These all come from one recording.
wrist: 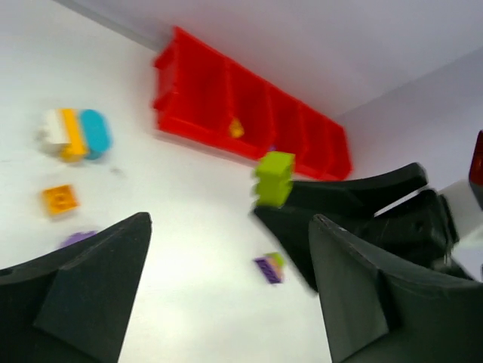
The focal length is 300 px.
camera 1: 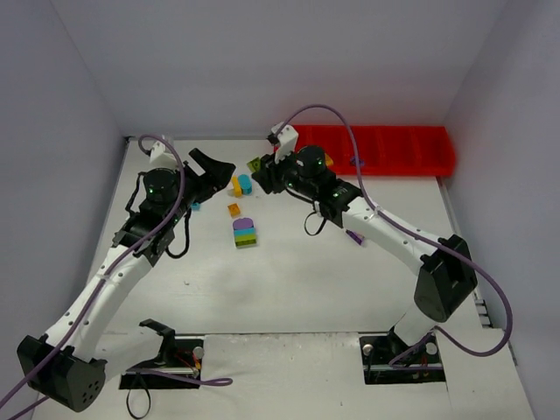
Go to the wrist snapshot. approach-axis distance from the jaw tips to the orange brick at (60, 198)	130mm.
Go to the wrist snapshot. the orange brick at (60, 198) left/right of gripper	Left.
